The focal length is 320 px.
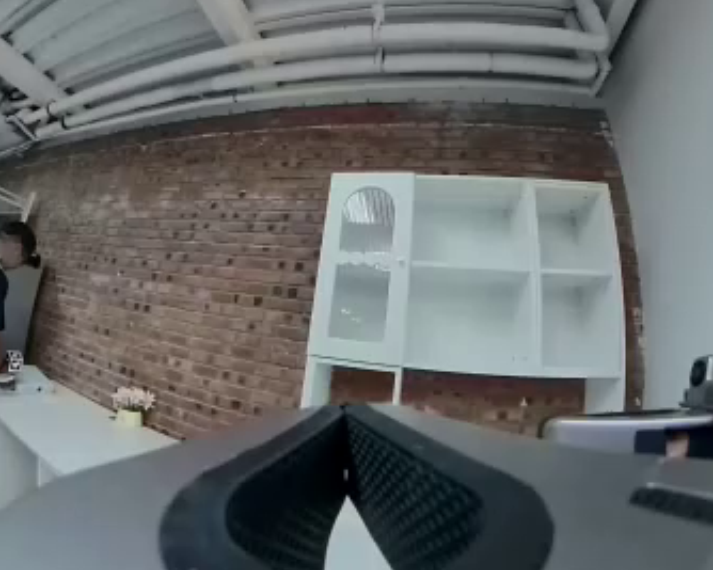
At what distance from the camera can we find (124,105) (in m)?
1.49

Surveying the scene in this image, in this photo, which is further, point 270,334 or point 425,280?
point 270,334

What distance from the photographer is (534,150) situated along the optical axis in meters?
1.31

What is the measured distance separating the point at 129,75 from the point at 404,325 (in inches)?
75.31

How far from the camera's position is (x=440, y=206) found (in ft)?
4.01

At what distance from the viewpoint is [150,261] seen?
60.43 inches

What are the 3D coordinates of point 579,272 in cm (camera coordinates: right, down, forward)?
(70.0, -2.2, 90.9)

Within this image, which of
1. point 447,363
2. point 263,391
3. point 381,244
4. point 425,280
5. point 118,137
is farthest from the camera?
point 118,137

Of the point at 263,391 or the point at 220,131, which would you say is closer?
the point at 263,391

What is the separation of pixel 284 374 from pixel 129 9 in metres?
2.16

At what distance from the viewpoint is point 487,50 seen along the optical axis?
1.16 metres

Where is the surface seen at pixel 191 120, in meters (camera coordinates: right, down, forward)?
(-1.041, -1.013, 1.694)

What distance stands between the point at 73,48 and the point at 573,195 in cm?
298.9

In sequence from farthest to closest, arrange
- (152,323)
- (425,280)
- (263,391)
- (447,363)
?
(152,323)
(263,391)
(425,280)
(447,363)

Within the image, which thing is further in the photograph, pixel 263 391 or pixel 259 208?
pixel 259 208

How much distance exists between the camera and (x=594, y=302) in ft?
3.27

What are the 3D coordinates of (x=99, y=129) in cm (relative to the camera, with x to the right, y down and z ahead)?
(-195.7, -112.7, 182.5)

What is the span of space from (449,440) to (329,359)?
0.92 metres

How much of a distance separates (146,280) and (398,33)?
169.9 cm

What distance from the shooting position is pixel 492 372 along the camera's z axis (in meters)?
0.91

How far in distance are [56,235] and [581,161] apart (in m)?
3.22

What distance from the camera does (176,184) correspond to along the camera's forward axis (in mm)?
1602

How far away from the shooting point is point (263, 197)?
1.49 metres
